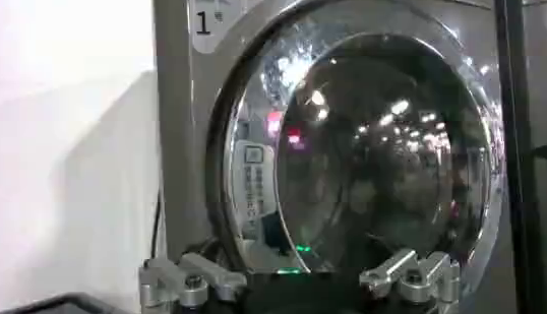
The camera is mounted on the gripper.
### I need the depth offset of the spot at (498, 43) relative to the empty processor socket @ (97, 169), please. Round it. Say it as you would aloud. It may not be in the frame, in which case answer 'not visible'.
not visible

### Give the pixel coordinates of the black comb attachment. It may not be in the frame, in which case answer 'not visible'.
not visible

